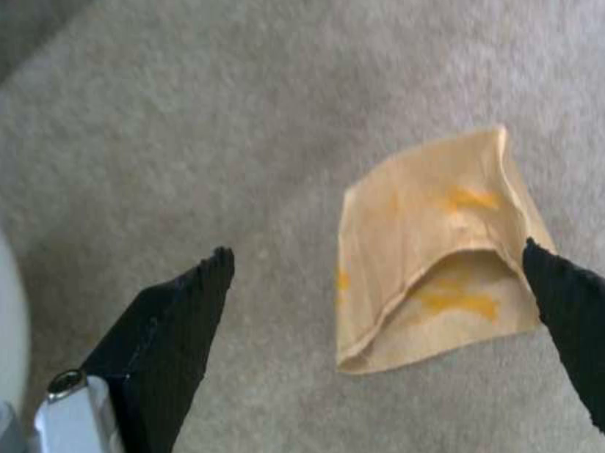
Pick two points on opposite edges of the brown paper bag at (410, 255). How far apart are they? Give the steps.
Real size ~ 13.2 cm
Edge pixels: (337, 276), (541, 218)
Apparent size = sqrt((541 - 337)**2 + (276 - 218)**2) = 212 px
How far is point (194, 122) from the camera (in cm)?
35.9
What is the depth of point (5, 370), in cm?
22.9
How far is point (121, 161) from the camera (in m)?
0.362
